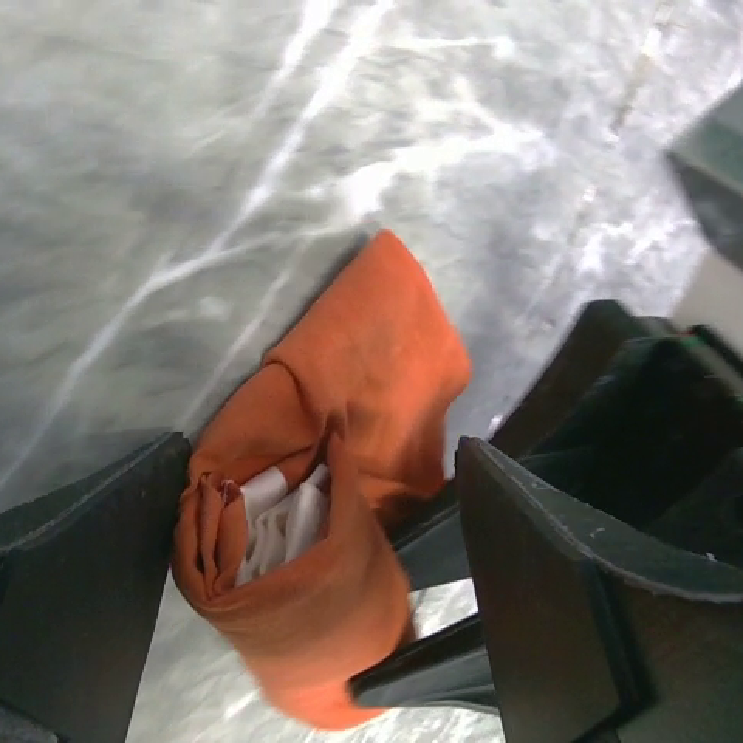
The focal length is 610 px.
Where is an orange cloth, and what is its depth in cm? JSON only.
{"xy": [353, 393], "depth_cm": 17.3}
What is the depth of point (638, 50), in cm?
23.4
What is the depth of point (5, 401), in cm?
12.2
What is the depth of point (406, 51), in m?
0.16
